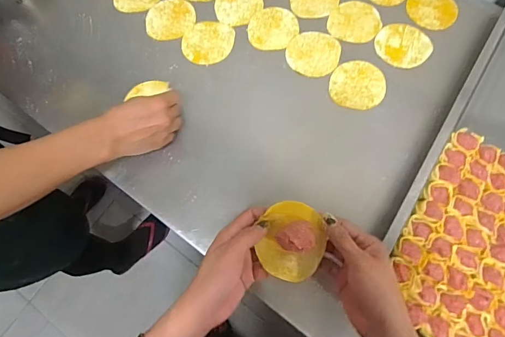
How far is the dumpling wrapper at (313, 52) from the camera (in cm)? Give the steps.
Edge pixels: (284, 54), (340, 54)
Real size ≈ 9.1 cm
Apparent size = 340 - 284 = 56 px
Focal length ≈ 380 px
Depth = focal length * real size / apparent size = 380 * 9.1 / 56 = 61.8 cm
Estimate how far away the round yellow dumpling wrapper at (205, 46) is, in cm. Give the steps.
Edge pixels: (181, 43), (234, 43)
Real size ≈ 8.8 cm
Apparent size = 234 - 181 = 53 px
Depth = focal length * real size / apparent size = 380 * 8.8 / 53 = 63.1 cm
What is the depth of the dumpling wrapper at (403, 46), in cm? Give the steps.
Edge pixels: (373, 46), (433, 46)
Real size ≈ 9.7 cm
Apparent size = 433 - 373 = 60 px
Depth = focal length * real size / apparent size = 380 * 9.7 / 60 = 61.4 cm
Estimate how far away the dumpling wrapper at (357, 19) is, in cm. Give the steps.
Edge pixels: (326, 23), (382, 23)
Real size ≈ 9.4 cm
Apparent size = 382 - 326 = 56 px
Depth = focal length * real size / apparent size = 380 * 9.4 / 56 = 63.8 cm
